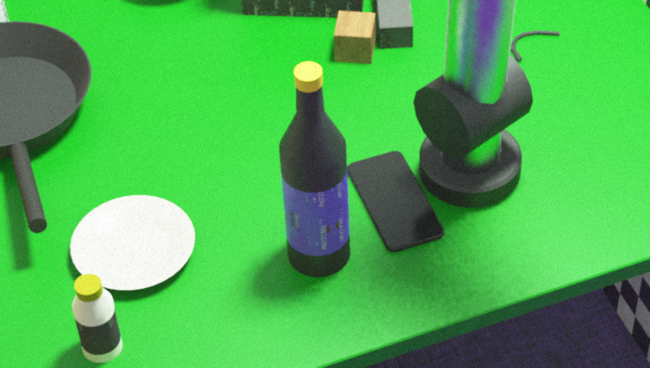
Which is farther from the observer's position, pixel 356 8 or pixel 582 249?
pixel 356 8

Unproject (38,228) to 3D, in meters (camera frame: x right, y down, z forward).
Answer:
(-0.339, 0.053, 1.839)

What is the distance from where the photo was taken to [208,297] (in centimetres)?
183.8

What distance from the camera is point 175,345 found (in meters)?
1.791

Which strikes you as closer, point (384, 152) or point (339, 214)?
point (339, 214)

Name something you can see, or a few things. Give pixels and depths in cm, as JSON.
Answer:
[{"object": "cube", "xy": [355, 37], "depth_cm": 206.7}, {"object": "bottle", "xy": [314, 182], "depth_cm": 172.9}]

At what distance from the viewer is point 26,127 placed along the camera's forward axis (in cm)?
203.6

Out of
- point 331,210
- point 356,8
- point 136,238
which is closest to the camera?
point 331,210

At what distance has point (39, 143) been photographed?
1.999 m

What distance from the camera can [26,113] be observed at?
2055 millimetres

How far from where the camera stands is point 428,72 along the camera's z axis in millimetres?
2086

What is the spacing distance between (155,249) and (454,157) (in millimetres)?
378

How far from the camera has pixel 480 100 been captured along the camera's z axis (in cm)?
181.3

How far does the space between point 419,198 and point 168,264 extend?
0.321 metres

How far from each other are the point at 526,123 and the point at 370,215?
0.259 m

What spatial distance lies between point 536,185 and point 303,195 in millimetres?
347

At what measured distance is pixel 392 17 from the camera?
6.906 feet

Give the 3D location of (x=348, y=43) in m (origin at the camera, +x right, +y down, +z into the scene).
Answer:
(0.031, -0.188, 2.077)
